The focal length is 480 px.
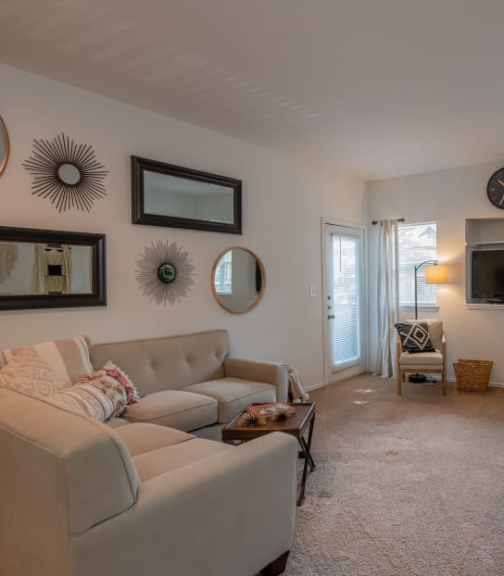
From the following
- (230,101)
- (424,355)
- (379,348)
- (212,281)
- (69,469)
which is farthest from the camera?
(379,348)

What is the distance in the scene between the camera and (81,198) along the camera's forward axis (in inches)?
131

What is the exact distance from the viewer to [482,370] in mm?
5323

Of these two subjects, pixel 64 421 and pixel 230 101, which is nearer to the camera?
pixel 64 421

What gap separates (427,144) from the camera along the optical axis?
192 inches

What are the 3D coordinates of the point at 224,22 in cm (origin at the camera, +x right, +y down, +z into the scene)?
(-14, -138, 253)

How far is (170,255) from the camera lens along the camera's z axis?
12.8ft

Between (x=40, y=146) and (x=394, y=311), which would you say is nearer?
(x=40, y=146)

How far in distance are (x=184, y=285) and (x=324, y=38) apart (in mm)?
2130

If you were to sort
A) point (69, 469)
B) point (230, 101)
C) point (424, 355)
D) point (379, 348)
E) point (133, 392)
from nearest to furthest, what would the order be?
point (69, 469), point (133, 392), point (230, 101), point (424, 355), point (379, 348)

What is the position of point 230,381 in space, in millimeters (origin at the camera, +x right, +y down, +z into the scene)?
(-175, 745, 3812)

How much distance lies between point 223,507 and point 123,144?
2.82 metres

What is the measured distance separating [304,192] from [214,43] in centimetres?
278

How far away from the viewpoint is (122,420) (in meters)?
2.75

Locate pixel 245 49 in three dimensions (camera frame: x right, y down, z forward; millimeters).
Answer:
(-42, -1389, 2836)

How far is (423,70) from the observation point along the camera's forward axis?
3.16 meters

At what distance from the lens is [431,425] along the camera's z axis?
415 cm

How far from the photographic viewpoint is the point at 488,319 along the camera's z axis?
561cm

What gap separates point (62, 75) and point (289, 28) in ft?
4.97

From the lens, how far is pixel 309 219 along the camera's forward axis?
215 inches

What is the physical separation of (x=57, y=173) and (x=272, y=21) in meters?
1.67

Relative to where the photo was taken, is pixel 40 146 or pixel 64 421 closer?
pixel 64 421

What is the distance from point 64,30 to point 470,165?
4.73m
